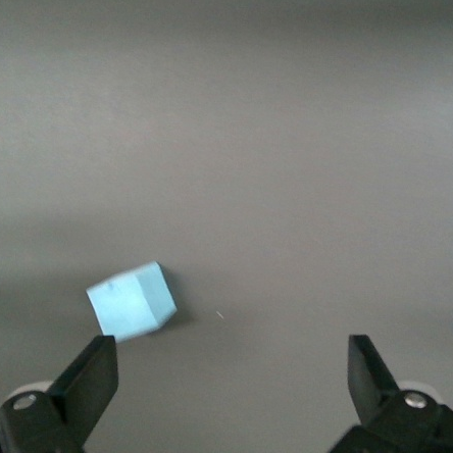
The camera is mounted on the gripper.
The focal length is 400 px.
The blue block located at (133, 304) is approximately 8 cm in width.
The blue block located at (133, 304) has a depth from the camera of 40 cm.
